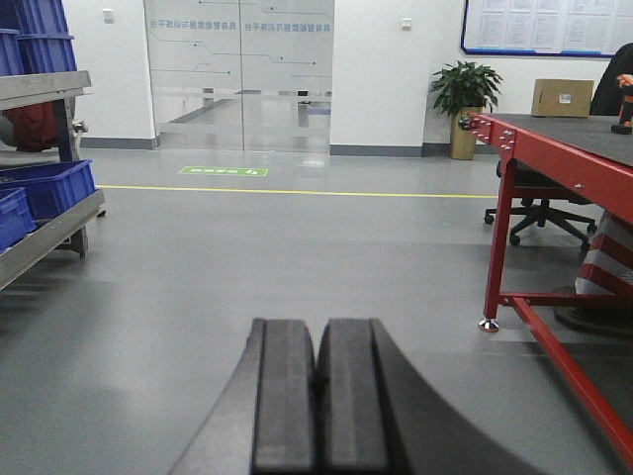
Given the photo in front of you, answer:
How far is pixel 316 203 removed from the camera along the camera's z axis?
3425 millimetres

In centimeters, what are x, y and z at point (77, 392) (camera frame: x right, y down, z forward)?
(-72.7, 52.0, 150.1)

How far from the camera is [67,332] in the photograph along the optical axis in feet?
5.947

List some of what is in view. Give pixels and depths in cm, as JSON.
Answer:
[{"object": "red table", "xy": [554, 139], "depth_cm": 153.0}, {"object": "brown cardboard box", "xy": [562, 97], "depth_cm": 202.7}]

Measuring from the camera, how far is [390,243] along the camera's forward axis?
8.891ft

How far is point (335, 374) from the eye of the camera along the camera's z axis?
0.095 m

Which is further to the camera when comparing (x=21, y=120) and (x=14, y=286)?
(x=21, y=120)

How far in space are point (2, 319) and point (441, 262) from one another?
194.2cm

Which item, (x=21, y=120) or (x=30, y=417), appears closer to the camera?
(x=30, y=417)

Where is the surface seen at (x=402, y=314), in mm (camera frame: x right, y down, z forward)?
(347, 377, 1990)

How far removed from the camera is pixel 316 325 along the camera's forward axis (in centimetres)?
188.6

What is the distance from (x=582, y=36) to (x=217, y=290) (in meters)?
4.618

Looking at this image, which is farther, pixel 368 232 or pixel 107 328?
pixel 368 232

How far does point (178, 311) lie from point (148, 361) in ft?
1.120

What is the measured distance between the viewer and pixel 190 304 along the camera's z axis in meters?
2.031

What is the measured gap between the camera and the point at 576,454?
4.279ft

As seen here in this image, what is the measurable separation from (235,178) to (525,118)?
2.530m

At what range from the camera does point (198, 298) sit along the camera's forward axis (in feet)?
6.818
